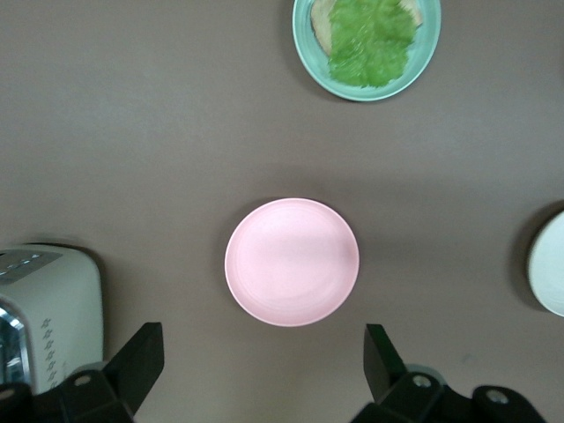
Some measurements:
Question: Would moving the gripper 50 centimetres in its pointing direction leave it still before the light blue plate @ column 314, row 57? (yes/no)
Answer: no

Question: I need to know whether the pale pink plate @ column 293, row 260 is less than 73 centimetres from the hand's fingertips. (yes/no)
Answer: yes

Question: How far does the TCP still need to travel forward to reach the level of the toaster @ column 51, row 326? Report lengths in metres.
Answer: 0.209 metres

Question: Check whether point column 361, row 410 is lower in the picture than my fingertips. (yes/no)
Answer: yes

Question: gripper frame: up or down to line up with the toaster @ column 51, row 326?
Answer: down

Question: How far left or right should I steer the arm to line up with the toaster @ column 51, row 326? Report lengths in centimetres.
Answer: 25.2 centimetres to the left

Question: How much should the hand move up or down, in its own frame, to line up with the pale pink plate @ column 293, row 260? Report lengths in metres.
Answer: 0.038 metres down

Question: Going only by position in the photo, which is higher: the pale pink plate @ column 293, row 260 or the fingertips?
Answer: the pale pink plate @ column 293, row 260

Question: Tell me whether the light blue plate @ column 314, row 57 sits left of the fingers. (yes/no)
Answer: no

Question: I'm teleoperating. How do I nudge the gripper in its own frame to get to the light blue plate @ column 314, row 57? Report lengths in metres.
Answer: 0.049 metres to the right; 0.247 metres up; 0.316 metres forward

